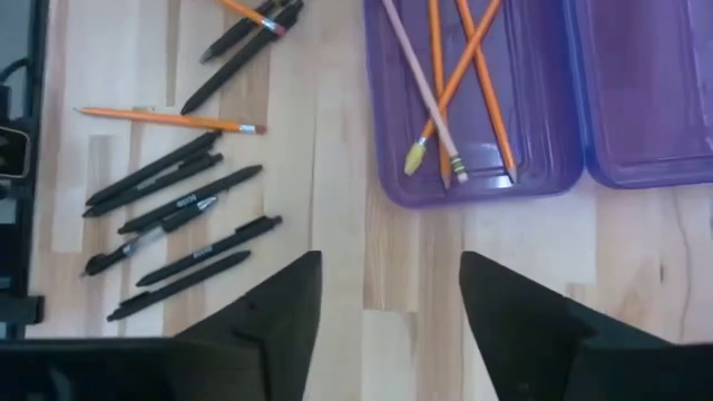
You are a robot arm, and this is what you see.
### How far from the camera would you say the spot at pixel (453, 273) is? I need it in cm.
~28.4 centimetres

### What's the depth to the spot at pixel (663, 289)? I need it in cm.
~26.1 centimetres

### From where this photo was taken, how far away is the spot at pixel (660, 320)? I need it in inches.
~10.3 inches

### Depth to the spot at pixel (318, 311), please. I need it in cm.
~10.1 centimetres

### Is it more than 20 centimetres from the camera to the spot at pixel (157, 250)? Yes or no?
yes

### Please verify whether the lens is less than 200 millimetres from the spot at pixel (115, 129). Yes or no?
no

